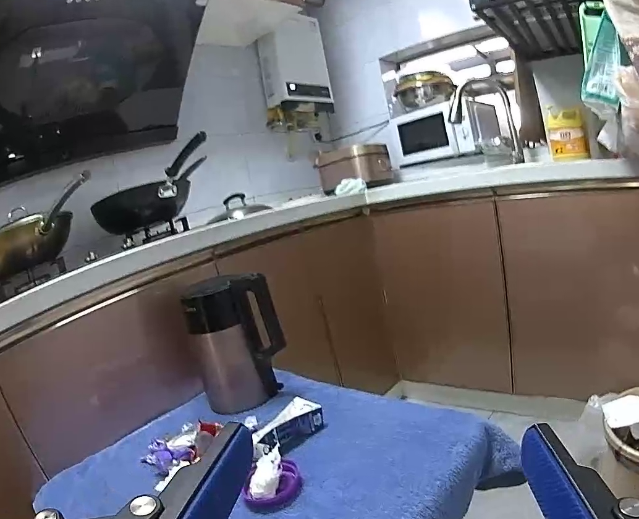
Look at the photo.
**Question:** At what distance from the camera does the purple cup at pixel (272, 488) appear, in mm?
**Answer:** approximately 398 mm

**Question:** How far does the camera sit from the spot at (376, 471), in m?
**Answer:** approximately 0.414 m

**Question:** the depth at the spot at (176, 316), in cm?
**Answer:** approximately 79.5 cm

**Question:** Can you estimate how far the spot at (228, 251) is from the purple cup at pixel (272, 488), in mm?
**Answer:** approximately 610 mm

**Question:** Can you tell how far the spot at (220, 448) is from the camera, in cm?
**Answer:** approximately 9.1 cm

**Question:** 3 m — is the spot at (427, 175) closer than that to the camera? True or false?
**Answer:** true

